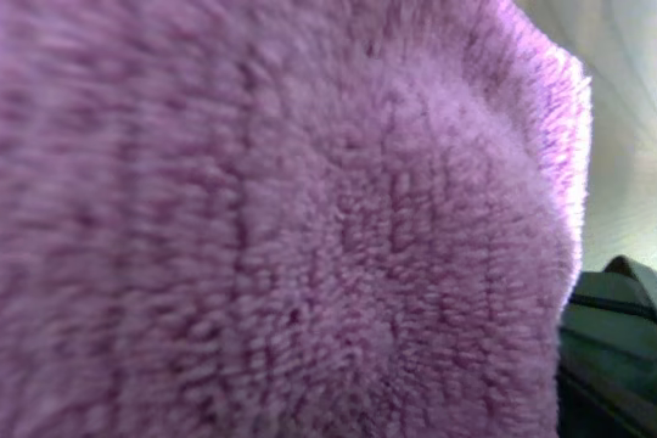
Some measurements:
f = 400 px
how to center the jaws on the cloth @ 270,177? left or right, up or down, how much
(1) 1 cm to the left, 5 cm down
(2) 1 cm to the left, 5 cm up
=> 2
